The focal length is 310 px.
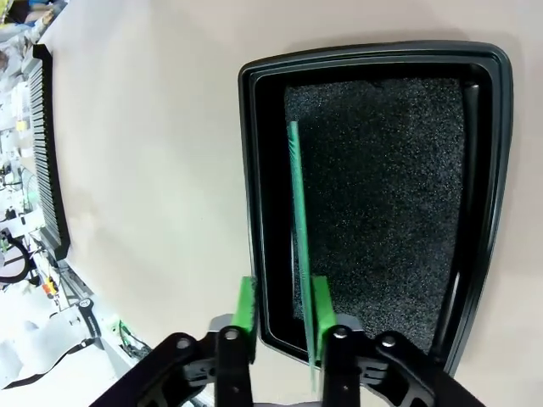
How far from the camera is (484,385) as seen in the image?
144 mm

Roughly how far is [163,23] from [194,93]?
3.48 inches

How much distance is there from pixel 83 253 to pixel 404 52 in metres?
0.648

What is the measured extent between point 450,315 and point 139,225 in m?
0.332

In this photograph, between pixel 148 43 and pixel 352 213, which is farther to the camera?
pixel 148 43

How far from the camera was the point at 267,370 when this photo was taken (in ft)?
0.888

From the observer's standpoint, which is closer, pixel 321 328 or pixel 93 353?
pixel 321 328

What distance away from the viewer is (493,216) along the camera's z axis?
0.104 metres

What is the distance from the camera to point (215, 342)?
0.338 feet

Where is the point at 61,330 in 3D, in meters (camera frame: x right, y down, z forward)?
(-0.612, 0.348, 0.685)

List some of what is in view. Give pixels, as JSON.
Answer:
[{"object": "PCB", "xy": [294, 195]}]

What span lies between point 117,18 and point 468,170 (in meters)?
0.384

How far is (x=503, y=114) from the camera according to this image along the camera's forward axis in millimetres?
92

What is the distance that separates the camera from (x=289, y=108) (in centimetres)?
17.2

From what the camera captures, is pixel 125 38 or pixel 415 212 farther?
pixel 125 38

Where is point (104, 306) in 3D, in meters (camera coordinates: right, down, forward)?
(-0.509, 0.292, 0.797)

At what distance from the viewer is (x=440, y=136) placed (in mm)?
126

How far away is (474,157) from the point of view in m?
0.117
